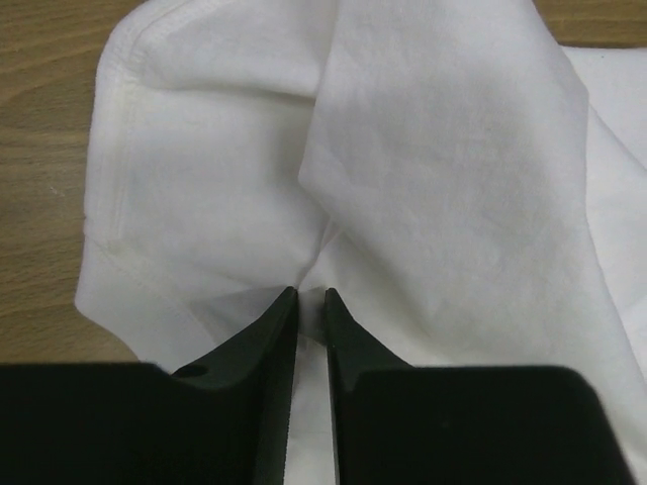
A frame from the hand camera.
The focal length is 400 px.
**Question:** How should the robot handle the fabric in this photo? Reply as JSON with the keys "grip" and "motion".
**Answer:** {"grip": "pinch a fold or edge gently between the fingertips", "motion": "lift slowly and avoid snagging or pulling hard"}

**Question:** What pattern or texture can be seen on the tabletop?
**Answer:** Brown wood grain

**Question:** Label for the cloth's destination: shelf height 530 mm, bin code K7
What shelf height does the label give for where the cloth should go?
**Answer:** The label gives a shelf height of 530 mm.

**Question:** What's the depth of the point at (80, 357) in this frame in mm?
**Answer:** 143

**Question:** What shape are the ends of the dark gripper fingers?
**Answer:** The gripper fingers taper to narrow, pointed tips.

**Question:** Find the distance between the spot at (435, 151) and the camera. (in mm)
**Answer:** 113

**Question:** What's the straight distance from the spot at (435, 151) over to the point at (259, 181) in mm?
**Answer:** 65

